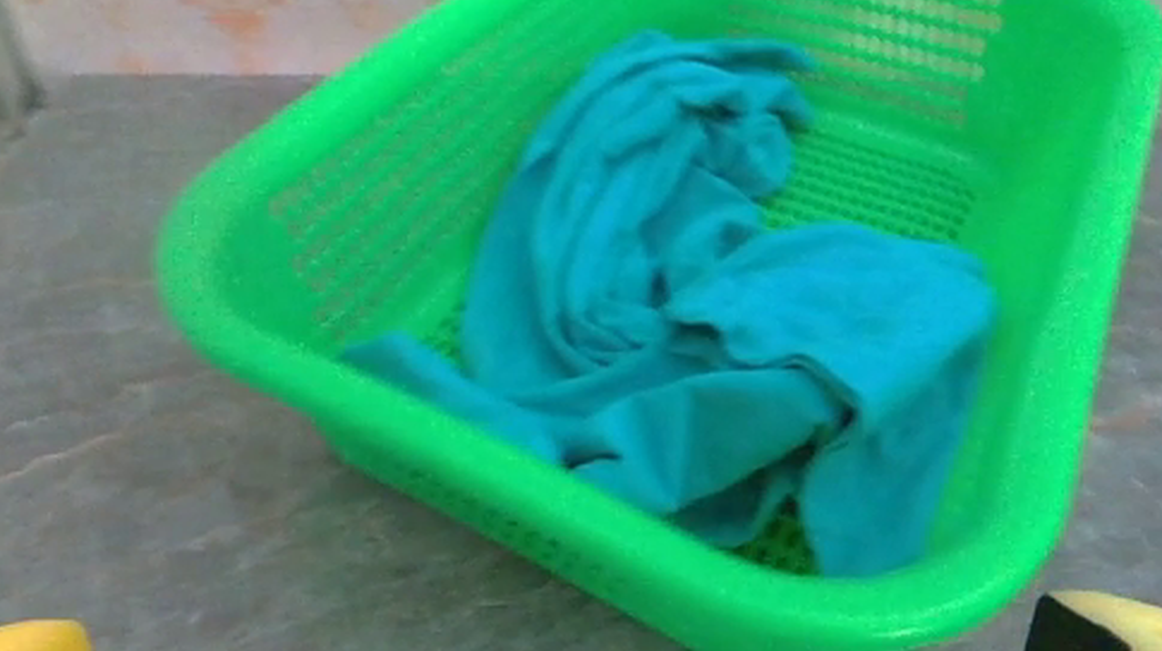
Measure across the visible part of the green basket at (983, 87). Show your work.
Real size ≈ 27.1 cm
Edges: (219, 160), (1099, 355)
Size in the image = sqrt((1099 - 219)^2 + (355 - 160)^2) = 901 px
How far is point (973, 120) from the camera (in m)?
0.46
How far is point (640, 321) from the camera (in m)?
0.35
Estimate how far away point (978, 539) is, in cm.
21.4
